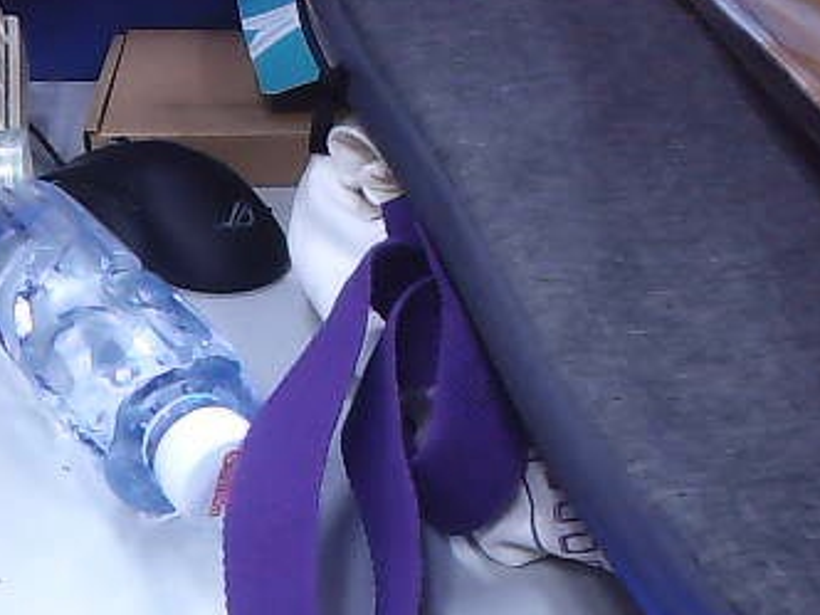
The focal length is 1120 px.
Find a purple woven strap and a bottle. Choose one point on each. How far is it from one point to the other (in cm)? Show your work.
Purple woven strap: pixel (440, 465), depth ≈ 30.5 cm
Bottle: pixel (129, 366), depth ≈ 30.3 cm
Offset in the image plane ≈ 8.8 cm
Depth offset = 30.5 - 30.3 = 0.2 cm
Straight-line distance = √(offset in the image plane² + depth offset²) = √(8.8² + 0.2²) = 8.8 cm
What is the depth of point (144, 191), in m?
0.480
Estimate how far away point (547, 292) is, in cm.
29.7
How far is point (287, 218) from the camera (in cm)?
51.5
